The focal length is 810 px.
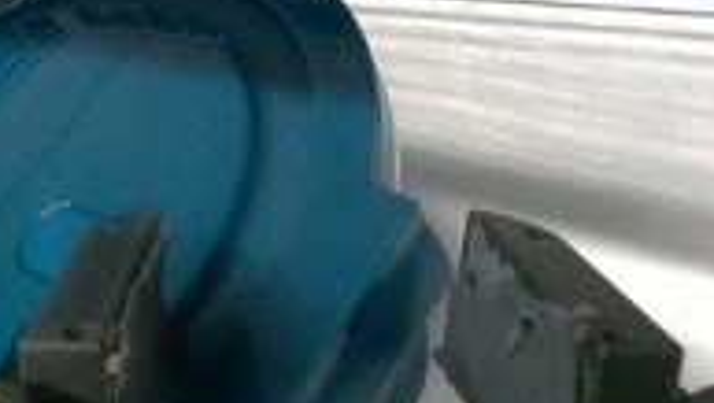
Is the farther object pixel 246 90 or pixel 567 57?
pixel 567 57

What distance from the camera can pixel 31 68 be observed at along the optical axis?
0.169 metres

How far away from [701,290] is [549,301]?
3.79 inches

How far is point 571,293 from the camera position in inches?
3.20

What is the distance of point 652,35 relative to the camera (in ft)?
0.683

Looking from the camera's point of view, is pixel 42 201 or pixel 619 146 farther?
pixel 619 146

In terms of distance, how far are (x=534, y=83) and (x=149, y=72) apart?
0.101 meters

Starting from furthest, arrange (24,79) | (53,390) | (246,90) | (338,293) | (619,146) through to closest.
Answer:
(619,146) → (24,79) → (246,90) → (338,293) → (53,390)

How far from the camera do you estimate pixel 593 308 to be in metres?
0.079

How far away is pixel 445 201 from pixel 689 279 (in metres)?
0.054

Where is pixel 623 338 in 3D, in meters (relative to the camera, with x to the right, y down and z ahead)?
(0.023, 0.012, 0.074)

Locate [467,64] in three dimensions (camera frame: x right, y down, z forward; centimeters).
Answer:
(2.8, -3.6, 22.1)

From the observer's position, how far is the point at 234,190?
0.103 metres

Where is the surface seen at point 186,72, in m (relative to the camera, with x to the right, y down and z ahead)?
(-0.031, -0.023, 0.143)

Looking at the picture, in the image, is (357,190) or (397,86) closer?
(357,190)

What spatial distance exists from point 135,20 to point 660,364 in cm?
12.9

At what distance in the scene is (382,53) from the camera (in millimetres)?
235

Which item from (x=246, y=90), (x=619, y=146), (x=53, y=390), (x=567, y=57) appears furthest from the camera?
(x=567, y=57)

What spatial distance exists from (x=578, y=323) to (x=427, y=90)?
0.491 ft

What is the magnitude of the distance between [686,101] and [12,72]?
0.150 metres

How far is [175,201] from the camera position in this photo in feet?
0.365

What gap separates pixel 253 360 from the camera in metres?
0.086

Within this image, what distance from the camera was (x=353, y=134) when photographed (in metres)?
0.103
